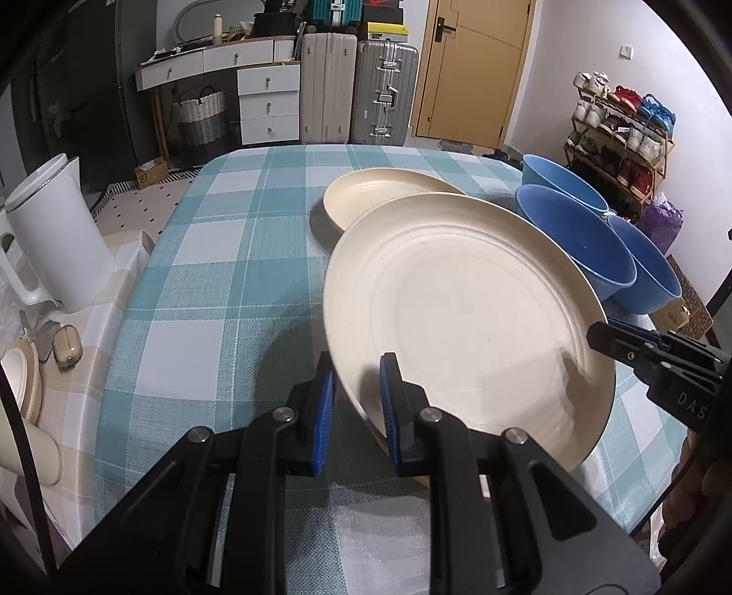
Input: Depth to the spot at (521, 271), please. Measure in cm. No need to be exact. Don't use digits.
Output: Twenty centimetres
Input: Checking: how far is the spot at (147, 456) from my camera right now? Measure in cm. No need to be exact. Don't use digits.
Output: Fourteen centimetres
Input: Determine the distance from the spot at (343, 461) to the spot at (565, 306). Measure in cm. No need to be exact. Don't use digits.
Output: Twenty-one centimetres
Input: Tell me the distance from the viewpoint to the spot at (164, 125). Measure in cm. No need to be exact. Don't use digits.
Output: One hundred forty-two centimetres
Input: The spot at (274, 110) or the spot at (343, 461), which one's closer?
Output: The spot at (343, 461)
